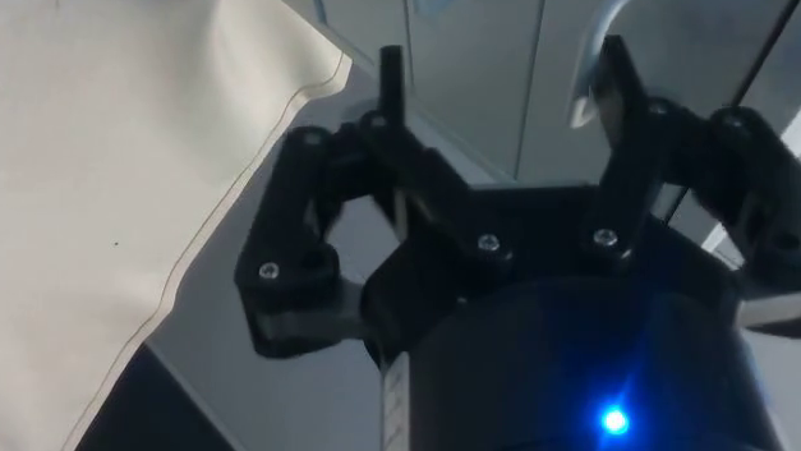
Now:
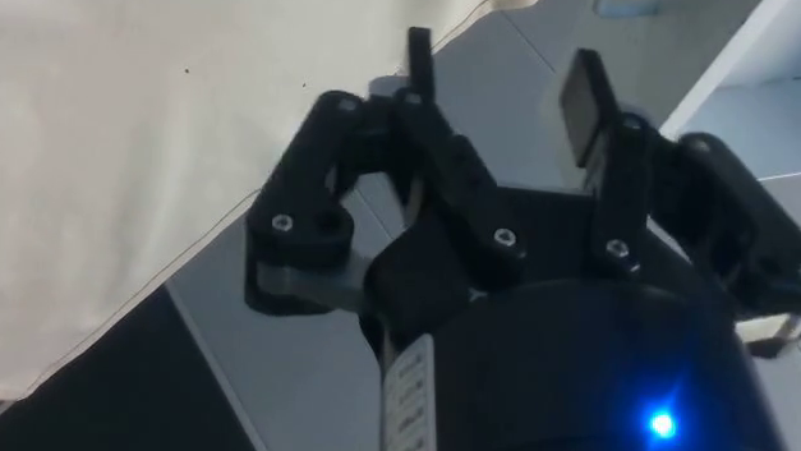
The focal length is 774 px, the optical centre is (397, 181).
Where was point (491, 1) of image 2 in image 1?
[301, 94]
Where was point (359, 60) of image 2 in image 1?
[168, 202]
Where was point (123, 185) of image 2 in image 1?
out of view
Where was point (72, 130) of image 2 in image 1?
out of view
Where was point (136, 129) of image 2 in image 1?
out of view
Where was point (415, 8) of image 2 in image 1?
[201, 139]
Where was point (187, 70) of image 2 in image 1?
out of view
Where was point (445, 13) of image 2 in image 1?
[244, 128]
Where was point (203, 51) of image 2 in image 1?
out of view
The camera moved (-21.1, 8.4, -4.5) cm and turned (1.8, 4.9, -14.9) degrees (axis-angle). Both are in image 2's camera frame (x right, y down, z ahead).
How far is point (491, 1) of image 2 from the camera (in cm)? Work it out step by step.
Same point in image 1: (301, 94)
Lens distortion: small
Without the rotation = (301, 94) rotated by (-1.8, -4.9, 14.9) degrees = (257, 87)
Parallax in x = 257 − 491 = -234 px
Pixels from centre = 257 − 397 = -140 px
Depth = (focal length × move right − pixels from centre × move ahead) / parallax = (774 × (-21.1) − (-140) × (-4.5)) / (-234) = (-16331.4 − 630) / (-234) = -16961.4 / (-234) = 72.5 cm
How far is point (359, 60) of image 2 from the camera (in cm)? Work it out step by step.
Same point in image 1: (168, 202)
Lens distortion: small
Without the rotation = (168, 202) rotated by (-1.8, -4.9, 14.9) degrees = (94, 157)
Parallax in x = 94 − 359 = -265 px
Pixels from centre = 94 − 397 = -303 px
Depth = (focal length × move right − pixels from centre × move ahead) / parallax = (774 × (-21.1) − (-303) × (-4.5)) / (-265) = (-16331.4 − 1363.5) / (-265) = -17694.9 / (-265) = 66.8 cm
